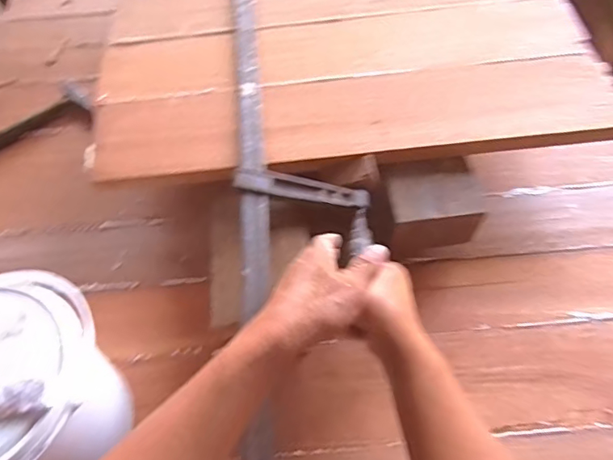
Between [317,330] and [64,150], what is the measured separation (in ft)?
2.087

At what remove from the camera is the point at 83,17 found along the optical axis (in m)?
1.024

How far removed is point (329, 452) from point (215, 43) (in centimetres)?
58.8

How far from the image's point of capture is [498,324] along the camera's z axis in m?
0.648

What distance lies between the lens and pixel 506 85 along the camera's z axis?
2.170 ft

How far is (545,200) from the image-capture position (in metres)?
0.753

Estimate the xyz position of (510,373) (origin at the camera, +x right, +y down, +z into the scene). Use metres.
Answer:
(0.241, 0.169, 0.607)

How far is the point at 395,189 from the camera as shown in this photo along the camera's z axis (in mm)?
623

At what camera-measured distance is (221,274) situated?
1.848 ft

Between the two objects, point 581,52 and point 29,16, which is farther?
point 29,16

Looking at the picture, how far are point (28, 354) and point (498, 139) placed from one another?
57.6 cm

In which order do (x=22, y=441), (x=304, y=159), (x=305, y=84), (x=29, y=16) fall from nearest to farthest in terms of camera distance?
1. (x=22, y=441)
2. (x=304, y=159)
3. (x=305, y=84)
4. (x=29, y=16)

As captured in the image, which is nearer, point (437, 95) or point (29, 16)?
point (437, 95)

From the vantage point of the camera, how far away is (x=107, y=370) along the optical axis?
0.494 meters

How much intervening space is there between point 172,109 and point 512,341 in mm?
536

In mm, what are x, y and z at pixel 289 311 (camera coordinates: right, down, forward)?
(-15, 66, 399)

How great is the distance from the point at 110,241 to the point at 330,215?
1.091ft

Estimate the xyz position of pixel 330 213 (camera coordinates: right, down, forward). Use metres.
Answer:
(0.028, -0.021, 0.600)

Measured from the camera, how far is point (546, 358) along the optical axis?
619 millimetres

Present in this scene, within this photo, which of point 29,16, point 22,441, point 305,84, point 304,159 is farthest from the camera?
point 29,16

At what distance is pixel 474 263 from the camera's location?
0.703 metres

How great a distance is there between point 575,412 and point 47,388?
0.561 m

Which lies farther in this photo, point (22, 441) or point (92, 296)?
point (92, 296)
